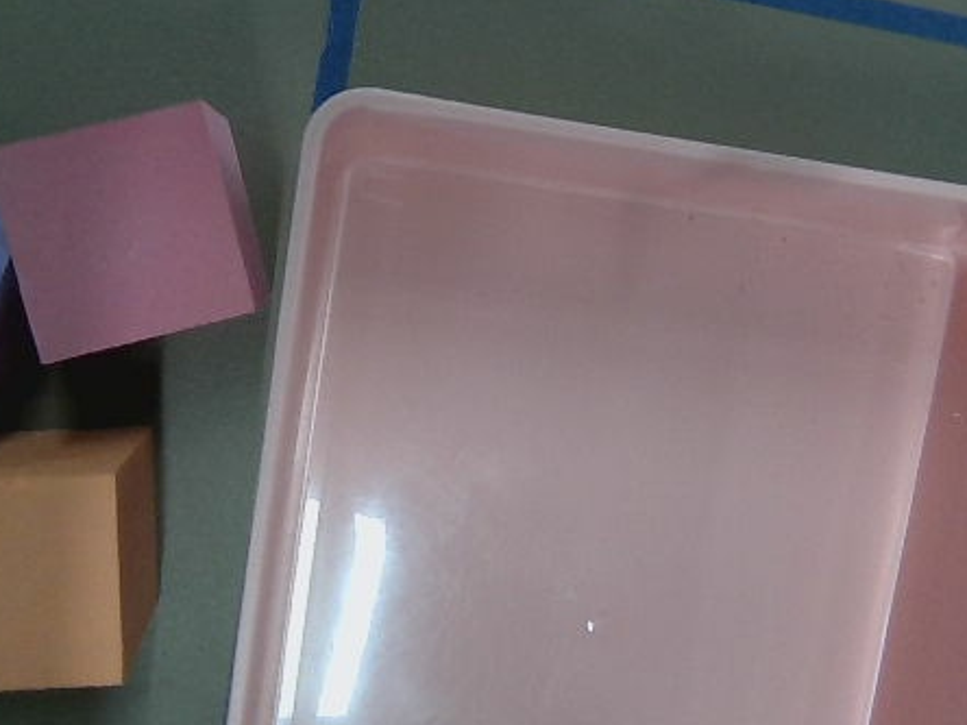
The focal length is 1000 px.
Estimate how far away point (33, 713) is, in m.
0.343
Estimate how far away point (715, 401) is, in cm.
35.7
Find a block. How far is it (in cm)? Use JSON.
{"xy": [27, 551], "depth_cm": 28.0}
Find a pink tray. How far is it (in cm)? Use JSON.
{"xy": [704, 504], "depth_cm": 36.1}
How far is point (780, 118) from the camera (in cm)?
35.0
